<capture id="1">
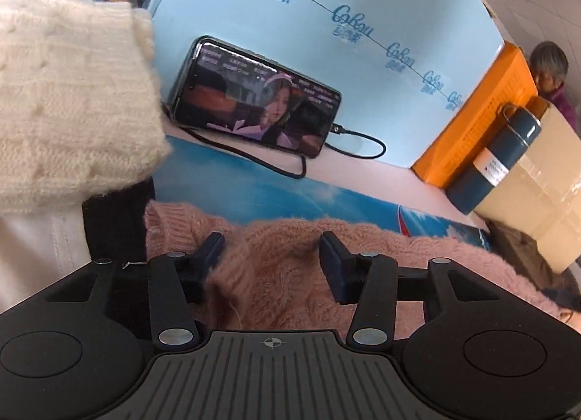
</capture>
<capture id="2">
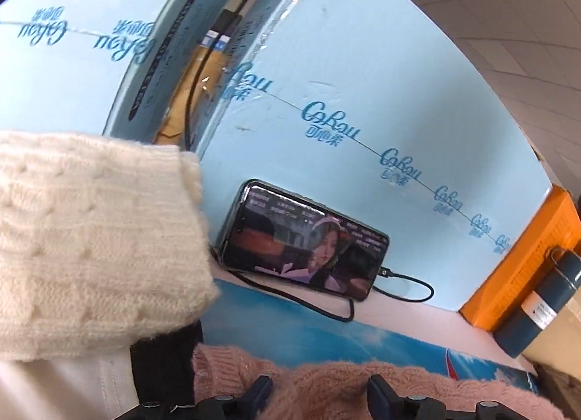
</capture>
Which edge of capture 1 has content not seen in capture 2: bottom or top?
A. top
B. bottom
B.
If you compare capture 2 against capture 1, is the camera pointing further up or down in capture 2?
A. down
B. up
B.
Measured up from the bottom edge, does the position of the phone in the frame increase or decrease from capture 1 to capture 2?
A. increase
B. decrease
B.
